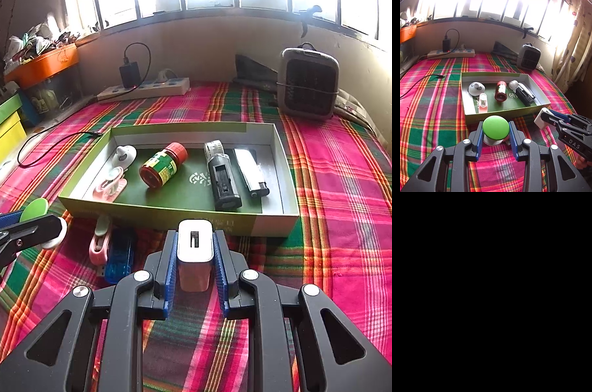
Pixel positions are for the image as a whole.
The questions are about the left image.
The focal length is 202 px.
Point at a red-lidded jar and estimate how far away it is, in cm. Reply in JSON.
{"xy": [163, 166], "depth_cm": 21.3}
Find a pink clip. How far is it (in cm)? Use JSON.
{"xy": [111, 184], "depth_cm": 21.1}
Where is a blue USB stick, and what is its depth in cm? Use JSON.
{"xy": [119, 258], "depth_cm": 15.8}
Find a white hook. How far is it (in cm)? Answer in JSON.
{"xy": [124, 155], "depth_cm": 24.7}
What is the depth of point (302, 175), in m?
0.22
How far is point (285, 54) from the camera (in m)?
0.27
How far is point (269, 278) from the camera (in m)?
0.07
